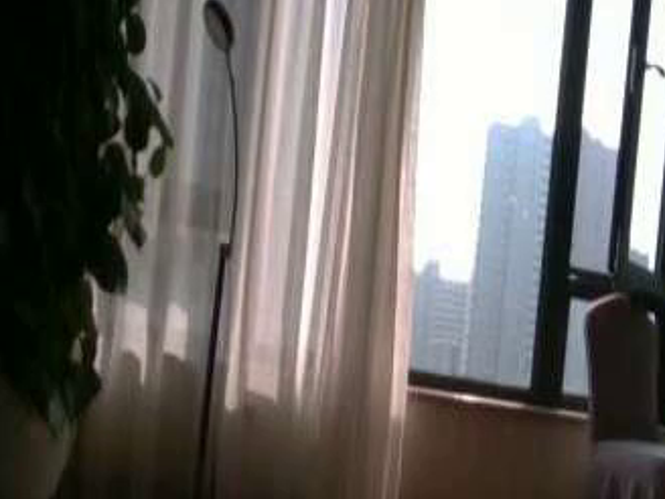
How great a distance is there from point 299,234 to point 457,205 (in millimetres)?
763

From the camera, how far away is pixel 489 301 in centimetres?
292.4

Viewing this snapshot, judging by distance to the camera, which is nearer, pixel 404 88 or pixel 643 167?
pixel 404 88

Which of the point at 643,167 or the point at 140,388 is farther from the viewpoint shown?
the point at 643,167

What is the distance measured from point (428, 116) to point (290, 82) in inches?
25.17

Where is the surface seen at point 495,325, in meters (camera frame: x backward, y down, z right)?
(-2.925, 0.258, 0.733)

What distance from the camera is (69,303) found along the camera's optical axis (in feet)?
5.681

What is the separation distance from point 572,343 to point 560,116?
0.775 meters

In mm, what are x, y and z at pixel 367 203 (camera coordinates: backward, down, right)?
(-2591, -129, 139)

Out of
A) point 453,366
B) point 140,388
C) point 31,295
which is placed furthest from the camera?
point 453,366

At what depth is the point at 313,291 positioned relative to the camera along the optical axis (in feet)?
8.283

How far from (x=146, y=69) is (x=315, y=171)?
68.2cm

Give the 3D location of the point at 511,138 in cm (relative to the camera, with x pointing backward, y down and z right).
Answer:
(-298.3, -36.6, 80.5)

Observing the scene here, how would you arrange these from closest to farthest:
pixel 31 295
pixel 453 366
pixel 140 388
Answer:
pixel 31 295
pixel 140 388
pixel 453 366

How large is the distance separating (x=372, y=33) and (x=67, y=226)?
55.04 inches

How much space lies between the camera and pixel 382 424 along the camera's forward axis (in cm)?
251.4

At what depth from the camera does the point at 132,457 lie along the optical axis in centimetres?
241.7

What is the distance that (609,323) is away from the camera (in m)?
2.752

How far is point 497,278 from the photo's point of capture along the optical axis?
2937mm

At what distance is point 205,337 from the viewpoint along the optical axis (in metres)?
2.534

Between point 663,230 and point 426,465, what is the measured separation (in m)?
1.421

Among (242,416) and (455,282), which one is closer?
(242,416)

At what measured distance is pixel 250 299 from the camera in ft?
8.314
